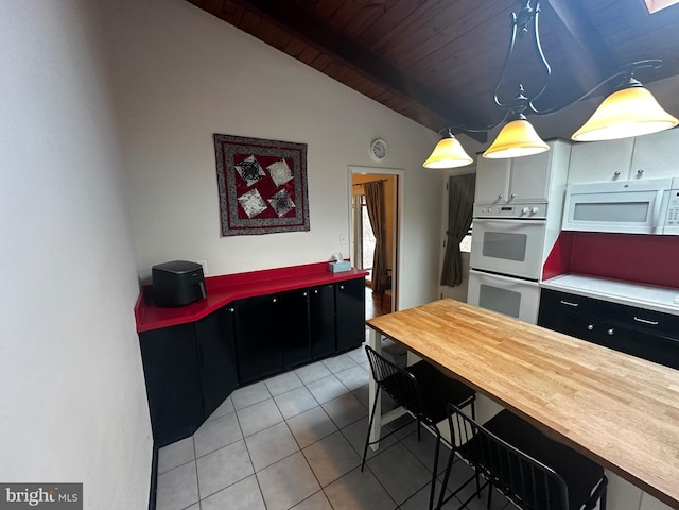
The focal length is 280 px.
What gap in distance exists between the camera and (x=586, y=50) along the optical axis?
1894 mm

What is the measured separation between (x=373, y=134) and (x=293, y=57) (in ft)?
3.67

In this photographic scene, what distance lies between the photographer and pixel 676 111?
6.75 feet

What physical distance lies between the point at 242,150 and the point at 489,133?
2867 millimetres

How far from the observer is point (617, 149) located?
6.82ft

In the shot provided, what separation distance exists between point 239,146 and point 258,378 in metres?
2.10

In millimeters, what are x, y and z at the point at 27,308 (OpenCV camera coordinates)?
(-634, 109, 560)

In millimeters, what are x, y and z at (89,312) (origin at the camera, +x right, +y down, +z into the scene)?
(-824, 191, 909)

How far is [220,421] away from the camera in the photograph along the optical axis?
2086 mm

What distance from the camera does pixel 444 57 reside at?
2230mm

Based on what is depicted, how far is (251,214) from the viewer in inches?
101

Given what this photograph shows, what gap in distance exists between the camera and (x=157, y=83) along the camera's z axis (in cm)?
210

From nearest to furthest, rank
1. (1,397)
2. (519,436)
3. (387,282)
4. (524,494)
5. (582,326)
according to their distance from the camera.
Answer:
(1,397) → (524,494) → (519,436) → (582,326) → (387,282)

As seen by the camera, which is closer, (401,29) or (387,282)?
(401,29)

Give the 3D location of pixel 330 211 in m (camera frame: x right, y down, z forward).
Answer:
(-0.10, -0.47, 3.02)

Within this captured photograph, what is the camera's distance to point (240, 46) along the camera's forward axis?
2.38 metres

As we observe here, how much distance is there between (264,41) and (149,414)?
305 cm

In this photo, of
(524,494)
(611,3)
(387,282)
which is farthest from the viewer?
(387,282)

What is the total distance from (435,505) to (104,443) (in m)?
1.58

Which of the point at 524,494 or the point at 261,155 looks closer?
the point at 524,494

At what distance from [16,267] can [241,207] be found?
80.3 inches

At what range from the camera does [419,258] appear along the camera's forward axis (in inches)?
151
